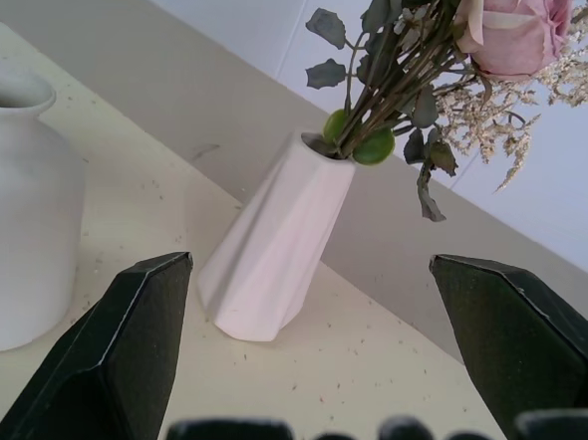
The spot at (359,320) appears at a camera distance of 35.9 centimetres.
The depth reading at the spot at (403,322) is 38.1 centimetres.
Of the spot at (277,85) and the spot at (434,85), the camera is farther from the spot at (277,85).
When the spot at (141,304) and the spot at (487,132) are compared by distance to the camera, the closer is the spot at (141,304).
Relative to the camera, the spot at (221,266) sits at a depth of 26.2 centimetres.
